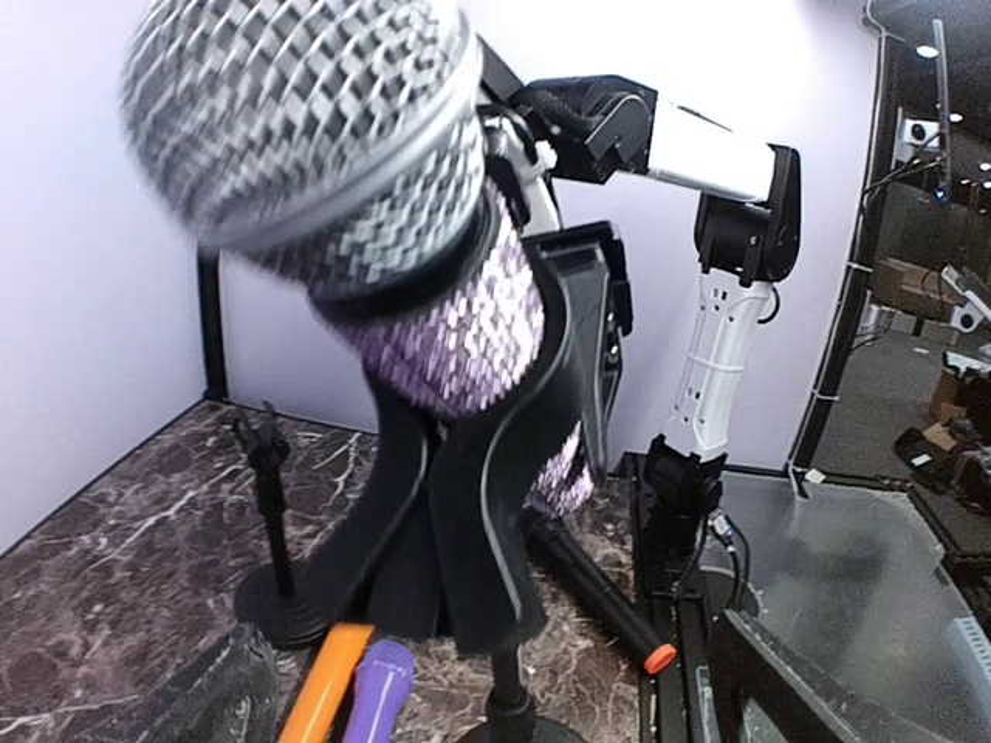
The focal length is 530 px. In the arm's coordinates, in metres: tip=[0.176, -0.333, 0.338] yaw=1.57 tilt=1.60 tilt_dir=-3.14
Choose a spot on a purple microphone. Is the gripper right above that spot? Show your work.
Purple microphone: pixel (383, 677)
Where the gripper would land: (495, 655)
Gap right in the picture: about -0.063 m
Gap up in the picture: about 0.185 m, after correcting for the viewing angle (in raw pixels, the point is below the landing spot)
Picture right, in the arm's axes = (cos(yaw), sin(yaw)) = (cos(1.57), sin(1.57)) = (0.001, 1.000)
Picture up, in the arm's axes = (-sin(yaw), cos(yaw)) = (-1.000, 0.001)
Move = gap right * picture right + gap up * picture up = -0.063 * (0.001, 1.000) + 0.185 * (-1.000, 0.001) = (-0.185, -0.063) m
Goal = tip + move = (0.176, -0.333) + (-0.185, -0.063) = (-0.009, -0.396) m
Length of the move = sqrt((-0.185)^2 + (-0.063)^2) = 0.195 m
Lined up (within 0.02 m)? 0.195 >= 0.02, so no
